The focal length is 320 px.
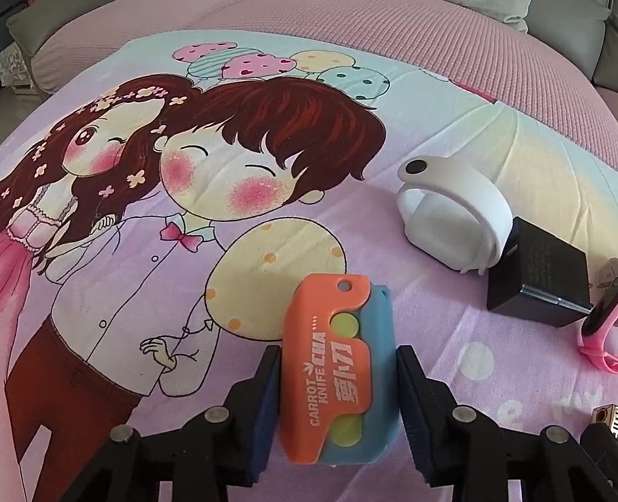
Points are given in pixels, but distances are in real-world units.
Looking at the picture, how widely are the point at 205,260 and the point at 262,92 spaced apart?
0.463ft

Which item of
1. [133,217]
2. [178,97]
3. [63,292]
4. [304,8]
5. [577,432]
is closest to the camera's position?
[577,432]

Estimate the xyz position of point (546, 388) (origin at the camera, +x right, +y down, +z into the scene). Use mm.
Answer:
(113, 65, 113)

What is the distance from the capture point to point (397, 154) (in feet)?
0.608

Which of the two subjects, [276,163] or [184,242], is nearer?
[184,242]

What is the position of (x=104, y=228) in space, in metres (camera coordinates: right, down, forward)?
(-0.119, -0.015, 0.160)

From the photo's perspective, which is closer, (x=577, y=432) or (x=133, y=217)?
(x=577, y=432)

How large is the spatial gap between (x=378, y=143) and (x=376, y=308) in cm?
11.9

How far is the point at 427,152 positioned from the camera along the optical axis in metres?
0.189

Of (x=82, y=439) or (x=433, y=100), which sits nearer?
(x=82, y=439)

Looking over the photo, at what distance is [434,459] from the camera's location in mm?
60

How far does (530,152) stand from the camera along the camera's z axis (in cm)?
20.0

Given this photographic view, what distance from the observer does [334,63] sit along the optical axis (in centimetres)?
25.5

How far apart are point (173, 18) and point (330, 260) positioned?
60.8cm

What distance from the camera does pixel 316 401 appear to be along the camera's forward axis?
0.306 ft

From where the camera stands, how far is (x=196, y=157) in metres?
0.183

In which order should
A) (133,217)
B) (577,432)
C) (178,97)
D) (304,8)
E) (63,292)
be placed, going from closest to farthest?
1. (577,432)
2. (63,292)
3. (133,217)
4. (178,97)
5. (304,8)

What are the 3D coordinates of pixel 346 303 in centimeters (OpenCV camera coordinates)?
(1.3, 1.9, 11.3)

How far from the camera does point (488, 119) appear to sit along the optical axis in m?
0.219

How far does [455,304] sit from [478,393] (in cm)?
4.3

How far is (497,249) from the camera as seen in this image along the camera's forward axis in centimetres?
12.2

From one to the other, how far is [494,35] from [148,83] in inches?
20.24

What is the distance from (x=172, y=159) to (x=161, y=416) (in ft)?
0.477
